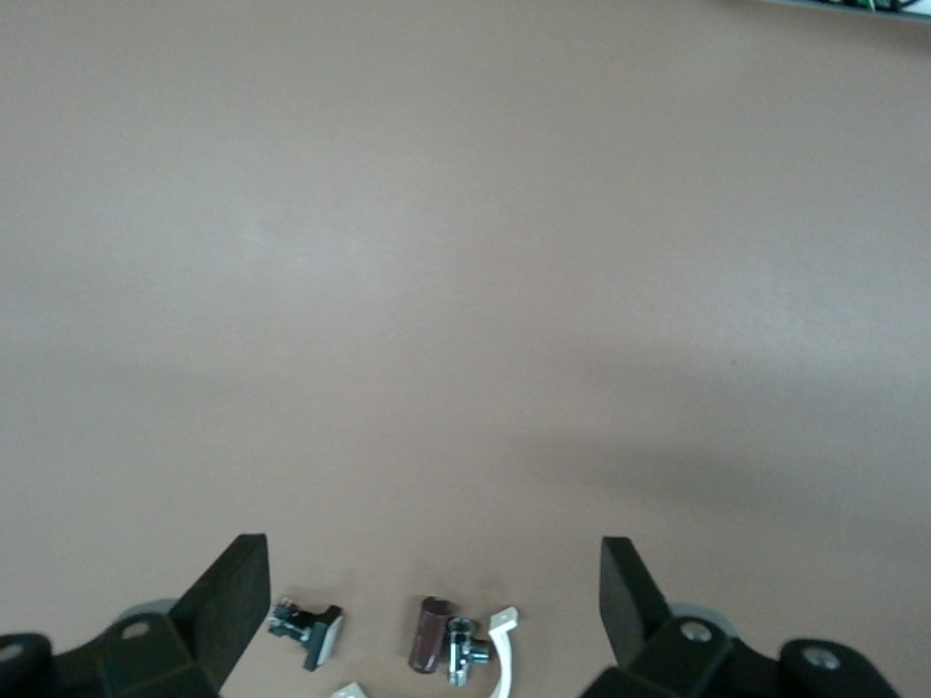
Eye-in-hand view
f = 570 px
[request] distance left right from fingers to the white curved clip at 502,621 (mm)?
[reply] 40 millimeters right, approximately.
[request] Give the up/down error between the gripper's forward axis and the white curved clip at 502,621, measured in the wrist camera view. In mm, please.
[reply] It's 215 millimeters down.
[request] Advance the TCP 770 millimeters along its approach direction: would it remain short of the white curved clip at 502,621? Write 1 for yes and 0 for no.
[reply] 0
